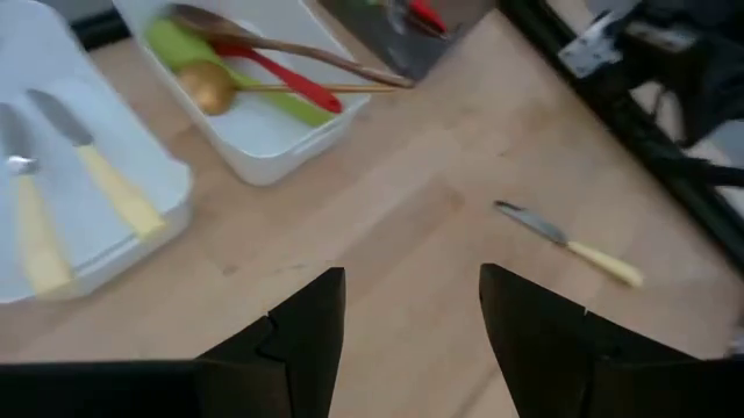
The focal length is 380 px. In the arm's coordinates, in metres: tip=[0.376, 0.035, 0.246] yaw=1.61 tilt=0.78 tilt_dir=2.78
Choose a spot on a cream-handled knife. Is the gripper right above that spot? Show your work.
Cream-handled knife: at (48, 271)
Going straight down, the gripper lands at: (284, 328)
Error right in the picture ≈ -0.148 m
Error up in the picture ≈ 0.024 m
Picture right, in the arm's axes = (cos(yaw), sin(yaw)) = (cos(1.61), sin(1.61)) = (-0.039, 0.999)
Picture up, in the arm's axes = (-sin(yaw), cos(yaw)) = (-0.999, -0.039)
Move = error right × picture right + error up × picture up = -0.148 × (-0.039, 0.999) + 0.024 × (-0.999, -0.039) = (-0.018, -0.149) m
New position = tip + move = (0.376, 0.035) + (-0.018, -0.149) = (0.358, -0.114) m
Length of the move = √((-0.018)² + (-0.149)²) = 0.150 m
Lined up (within 0.02 m)? 0.150 ≥ 0.02, so no
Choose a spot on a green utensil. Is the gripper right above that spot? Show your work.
Green utensil: at (179, 47)
Going straight down, the gripper lands at: (284, 328)
Error right in the picture ≈ -0.119 m
Error up in the picture ≈ 0.240 m
Picture right, in the arm's axes = (cos(yaw), sin(yaw)) = (cos(1.61), sin(1.61)) = (-0.039, 0.999)
Picture up, in the arm's axes = (-sin(yaw), cos(yaw)) = (-0.999, -0.039)
Move = error right × picture right + error up × picture up = -0.119 × (-0.039, 0.999) + 0.240 × (-0.999, -0.039) = (-0.235, -0.128) m
New position = tip + move = (0.376, 0.035) + (-0.235, -0.128) = (0.141, -0.093) m
Length of the move = √((-0.235)² + (-0.128)²) = 0.268 m
Lined up (within 0.02 m)? 0.268 ≥ 0.02, so no
